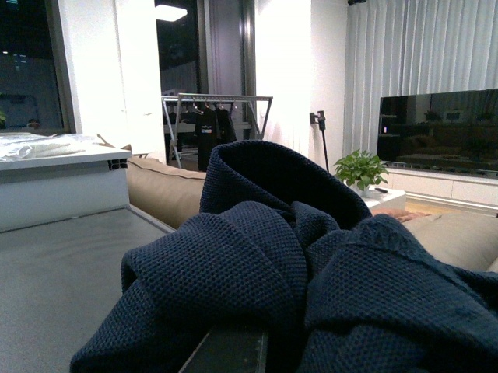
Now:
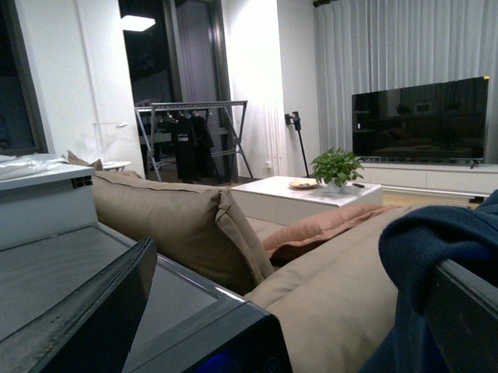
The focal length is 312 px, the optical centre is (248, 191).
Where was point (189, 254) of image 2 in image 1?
hidden
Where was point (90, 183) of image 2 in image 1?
[125, 166]
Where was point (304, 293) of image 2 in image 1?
hidden
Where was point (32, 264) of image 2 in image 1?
[71, 240]
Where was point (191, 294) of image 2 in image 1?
hidden
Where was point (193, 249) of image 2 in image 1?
hidden
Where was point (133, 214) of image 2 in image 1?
[162, 200]
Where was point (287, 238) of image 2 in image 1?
hidden
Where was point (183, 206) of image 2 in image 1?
hidden
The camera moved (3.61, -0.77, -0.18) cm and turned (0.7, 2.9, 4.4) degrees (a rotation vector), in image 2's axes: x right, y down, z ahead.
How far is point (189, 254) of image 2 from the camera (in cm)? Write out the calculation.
Match in image 1: hidden, so can't triangulate
Estimated depth ≈ 69.6 cm
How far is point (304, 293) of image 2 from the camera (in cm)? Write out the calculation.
Match in image 1: hidden, so can't triangulate
Estimated depth ≈ 49.6 cm
